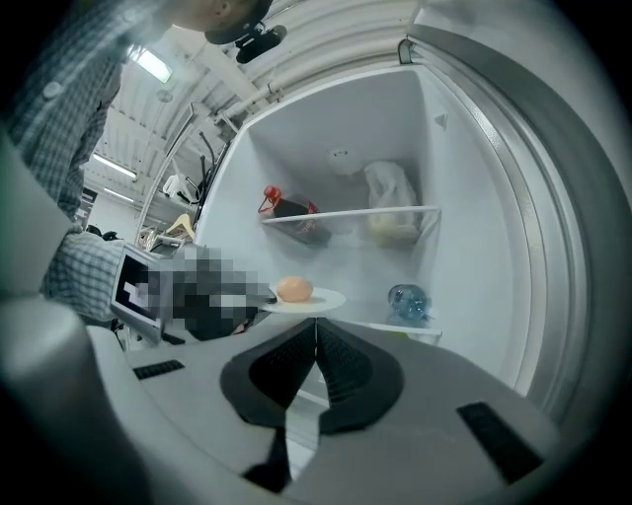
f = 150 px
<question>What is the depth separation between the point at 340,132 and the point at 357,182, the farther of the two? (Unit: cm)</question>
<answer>15.8 cm</answer>
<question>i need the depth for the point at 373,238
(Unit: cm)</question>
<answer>44.3 cm</answer>
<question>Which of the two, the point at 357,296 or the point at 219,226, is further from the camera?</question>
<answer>The point at 357,296</answer>
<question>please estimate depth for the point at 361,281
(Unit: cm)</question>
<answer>50.5 cm</answer>
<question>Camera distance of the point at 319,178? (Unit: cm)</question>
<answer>47.0 cm</answer>
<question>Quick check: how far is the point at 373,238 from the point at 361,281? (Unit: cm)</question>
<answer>16.1 cm</answer>
